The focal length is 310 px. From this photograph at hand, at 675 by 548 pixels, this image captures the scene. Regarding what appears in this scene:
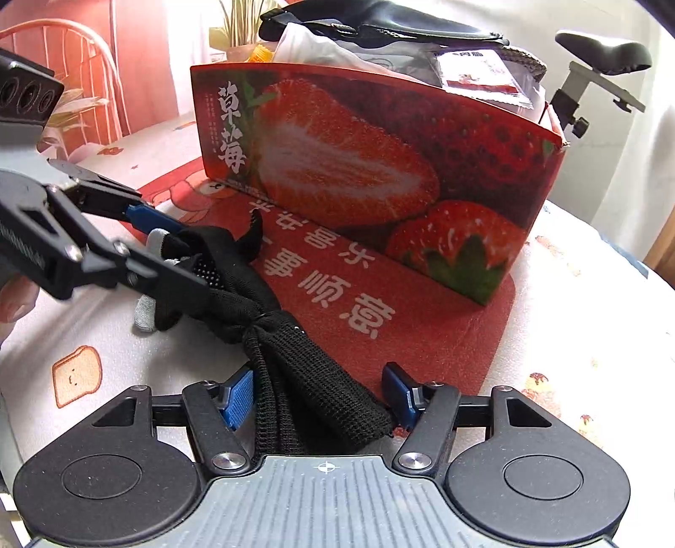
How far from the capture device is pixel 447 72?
0.140 metres

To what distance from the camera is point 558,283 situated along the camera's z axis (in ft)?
0.734

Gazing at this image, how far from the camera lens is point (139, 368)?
0.167 m

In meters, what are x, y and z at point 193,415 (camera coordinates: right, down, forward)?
(-0.033, 0.031, 0.074)

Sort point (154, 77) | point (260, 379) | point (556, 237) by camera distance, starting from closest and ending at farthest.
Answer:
point (260, 379), point (556, 237), point (154, 77)

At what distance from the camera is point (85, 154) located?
15.80 inches

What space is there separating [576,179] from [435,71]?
3.182ft

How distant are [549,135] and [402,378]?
0.132 meters

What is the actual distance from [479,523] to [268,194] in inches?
10.71

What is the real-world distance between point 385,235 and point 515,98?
129mm

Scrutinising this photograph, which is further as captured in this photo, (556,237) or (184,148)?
(184,148)

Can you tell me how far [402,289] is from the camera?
21.2cm

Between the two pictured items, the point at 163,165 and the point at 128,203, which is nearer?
the point at 128,203

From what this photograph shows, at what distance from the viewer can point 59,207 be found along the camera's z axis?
11.5cm

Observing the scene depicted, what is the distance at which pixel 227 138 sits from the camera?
0.829 ft

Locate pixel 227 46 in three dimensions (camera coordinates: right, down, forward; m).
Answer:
(-0.200, -0.527, 0.493)

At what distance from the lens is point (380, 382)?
167 mm

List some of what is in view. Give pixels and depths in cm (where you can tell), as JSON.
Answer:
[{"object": "red mat", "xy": [421, 328], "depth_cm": 19.1}, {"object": "black saddle", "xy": [603, 50]}, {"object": "chair", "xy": [84, 75]}, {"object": "open box", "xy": [379, 177], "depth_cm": 18.8}]
